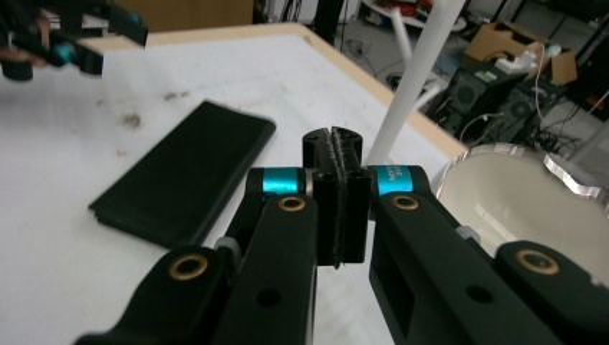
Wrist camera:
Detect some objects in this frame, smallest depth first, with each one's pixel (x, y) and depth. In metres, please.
- white pole: [440, 23]; 0.230 m
- black rectangular case: [173, 197]; 0.270 m
- cardboard box: [493, 40]; 2.258 m

